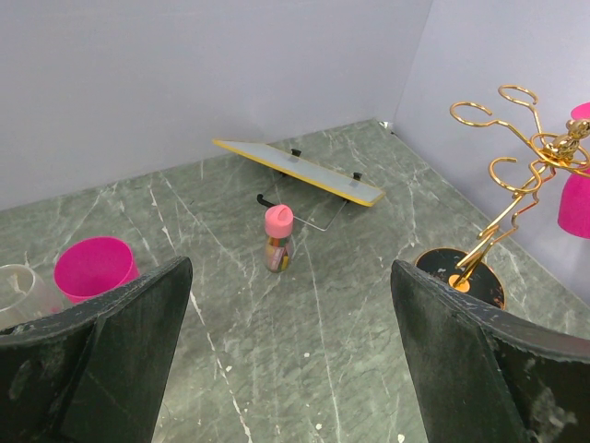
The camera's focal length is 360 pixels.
[request] Taking the surface at [328, 177] as the reference, how far behind it is the surface at [303, 117] in depth, in inches?
[reply] 6.2 inches
[request] Which of these is closer to the viewer: the surface at [113, 283] or the surface at [572, 101]?
[reply] the surface at [113, 283]
[request] Can you tell how far the surface at [496, 14] is from the camera, in inches?
[reply] 25.7 inches
[request] Can you tell how far the surface at [206, 87] is from the camera, in inches?
[reply] 26.6 inches
[request] Estimate how far from the lens the surface at [316, 227] is. (in inches)
[reply] 27.0 inches
[request] How far do you reckon the surface at [113, 283] is from the surface at [316, 227], in inches?
[reply] 14.1 inches
[request] Let me check the distance from the surface at [496, 14] to the surface at [303, 117]. (in inches)
[reply] 16.5 inches
[request] Roughly how far is the surface at [572, 101] from the surface at [328, 177] in the actual scene, in inches?
[reply] 16.6 inches
